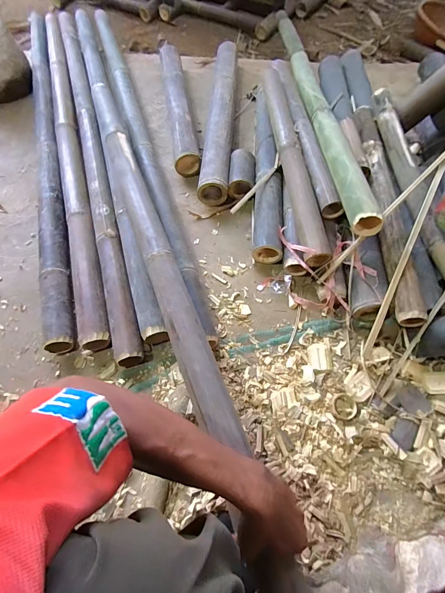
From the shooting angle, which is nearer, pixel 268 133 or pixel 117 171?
pixel 117 171

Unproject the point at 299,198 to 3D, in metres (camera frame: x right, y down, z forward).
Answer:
(0.180, -0.229, 0.711)

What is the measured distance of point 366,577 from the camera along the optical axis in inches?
17.82

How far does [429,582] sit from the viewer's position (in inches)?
16.94

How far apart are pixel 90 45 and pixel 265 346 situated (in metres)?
1.372

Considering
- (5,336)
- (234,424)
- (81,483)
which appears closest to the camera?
(81,483)

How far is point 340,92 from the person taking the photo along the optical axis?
0.966 metres

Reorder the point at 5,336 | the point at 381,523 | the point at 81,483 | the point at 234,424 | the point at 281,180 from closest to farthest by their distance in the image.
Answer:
1. the point at 81,483
2. the point at 234,424
3. the point at 381,523
4. the point at 5,336
5. the point at 281,180

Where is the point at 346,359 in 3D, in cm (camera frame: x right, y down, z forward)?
(25.8, 13.1, 63.0)

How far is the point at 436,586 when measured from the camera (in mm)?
428

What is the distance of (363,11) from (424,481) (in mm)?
2286

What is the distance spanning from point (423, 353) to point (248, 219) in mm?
510

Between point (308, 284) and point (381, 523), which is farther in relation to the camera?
point (308, 284)

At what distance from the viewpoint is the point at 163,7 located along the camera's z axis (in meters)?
1.708

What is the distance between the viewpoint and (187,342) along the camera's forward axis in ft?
1.686

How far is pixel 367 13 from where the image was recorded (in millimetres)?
1685

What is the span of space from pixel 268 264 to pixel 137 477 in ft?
1.725

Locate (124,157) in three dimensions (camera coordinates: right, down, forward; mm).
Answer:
(-247, -350, 766)

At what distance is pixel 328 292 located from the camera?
65.6 cm

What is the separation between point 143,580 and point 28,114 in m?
1.376

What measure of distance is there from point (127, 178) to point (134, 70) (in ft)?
2.669

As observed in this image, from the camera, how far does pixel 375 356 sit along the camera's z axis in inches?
24.94

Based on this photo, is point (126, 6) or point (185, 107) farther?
point (126, 6)
